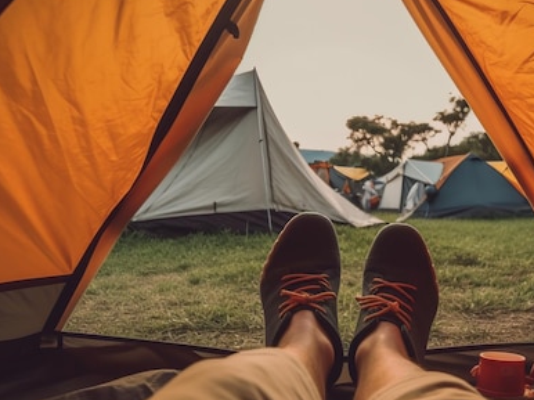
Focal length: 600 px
In this image, the depth of the red mug is roughly 872 mm.
The Euclidean distance from the spot at pixel (396, 278) to the spot at pixel (80, 46) measures 622 mm.
The brown shoe at pixel (303, 280) has a depth from the camera of 1042 mm.
The spot at pixel (80, 46) appears at a camera distance of 831 mm.
